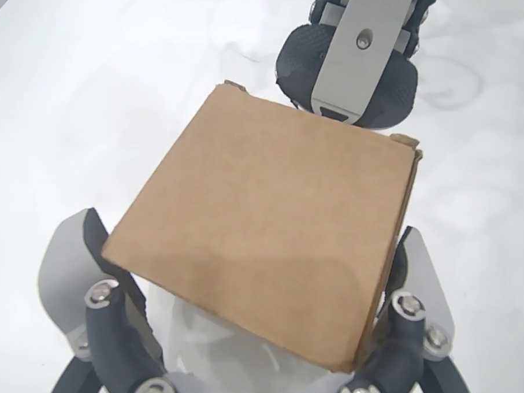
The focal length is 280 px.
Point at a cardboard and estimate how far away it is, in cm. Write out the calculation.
Position in the image: (268, 218)
Opposite edges: (166, 156), (389, 264)
Span in the image = √((389 - 166)² + (264 - 156)²) = 248 px
Real span ≈ 8.3 cm
Depth = focal length · real span / span in the image = 280 · 8.3 / 248 = 9.4 cm
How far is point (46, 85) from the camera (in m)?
0.229
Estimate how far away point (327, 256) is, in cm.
8.3
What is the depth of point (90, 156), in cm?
19.9
